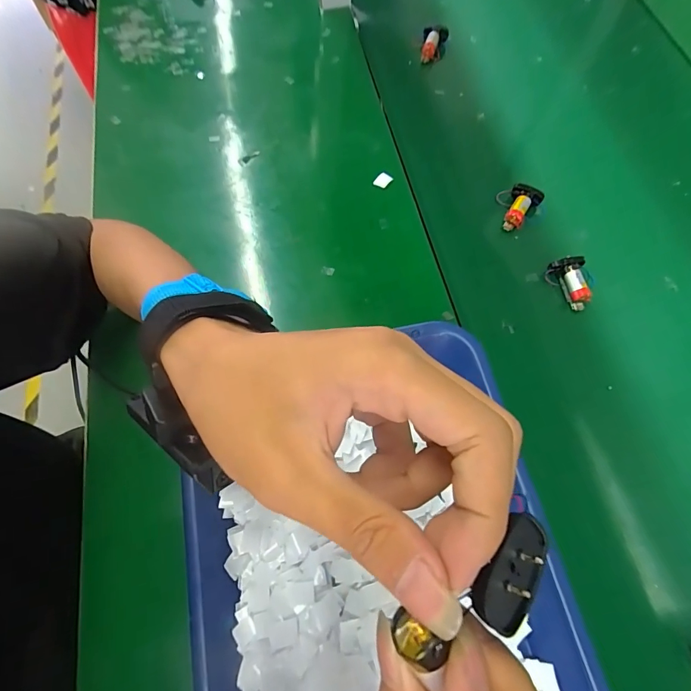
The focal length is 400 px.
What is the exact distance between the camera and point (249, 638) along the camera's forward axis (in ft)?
0.893

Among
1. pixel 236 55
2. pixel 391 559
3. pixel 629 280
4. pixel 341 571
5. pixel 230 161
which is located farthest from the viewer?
pixel 236 55

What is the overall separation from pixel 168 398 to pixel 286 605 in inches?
7.54

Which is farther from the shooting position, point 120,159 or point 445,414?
point 120,159

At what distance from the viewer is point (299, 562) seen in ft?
0.933

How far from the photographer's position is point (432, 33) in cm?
52.4

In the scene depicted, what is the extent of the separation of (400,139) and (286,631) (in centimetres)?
55.0

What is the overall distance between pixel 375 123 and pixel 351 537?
50.8cm

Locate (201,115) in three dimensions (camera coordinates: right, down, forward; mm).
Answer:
(-174, -276, 481)

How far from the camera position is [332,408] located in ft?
0.419

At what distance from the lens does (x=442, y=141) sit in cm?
51.7

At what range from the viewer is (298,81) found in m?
0.509

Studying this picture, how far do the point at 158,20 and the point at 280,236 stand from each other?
1.287 feet

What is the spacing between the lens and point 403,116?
533 mm

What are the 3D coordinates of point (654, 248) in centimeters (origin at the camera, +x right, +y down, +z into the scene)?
(32.1, -10.1, 41.6)

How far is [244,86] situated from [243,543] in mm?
513

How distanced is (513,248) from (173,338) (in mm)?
368

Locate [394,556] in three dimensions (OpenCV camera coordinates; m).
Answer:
(0.014, 0.059, 0.112)

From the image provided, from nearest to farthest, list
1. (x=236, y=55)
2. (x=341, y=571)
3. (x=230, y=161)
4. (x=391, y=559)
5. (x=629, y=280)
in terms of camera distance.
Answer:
(x=391, y=559) < (x=341, y=571) < (x=629, y=280) < (x=230, y=161) < (x=236, y=55)

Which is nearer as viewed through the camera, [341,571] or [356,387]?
[356,387]

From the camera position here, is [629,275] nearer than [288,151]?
Yes

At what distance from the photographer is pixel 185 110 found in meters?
0.489

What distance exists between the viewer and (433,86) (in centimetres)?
51.9
